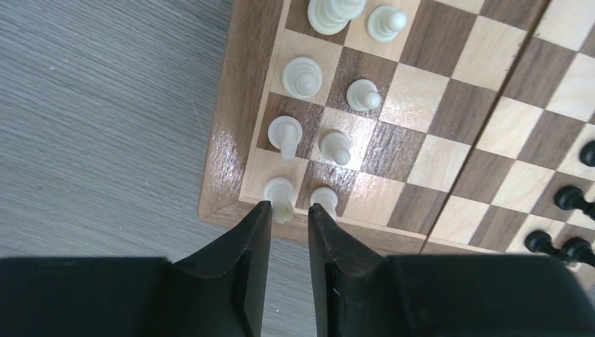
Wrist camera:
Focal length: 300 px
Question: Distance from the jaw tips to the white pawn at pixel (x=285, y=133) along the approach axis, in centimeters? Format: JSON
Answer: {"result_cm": 3.0}

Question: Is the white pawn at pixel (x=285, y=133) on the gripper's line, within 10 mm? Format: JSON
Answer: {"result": false}

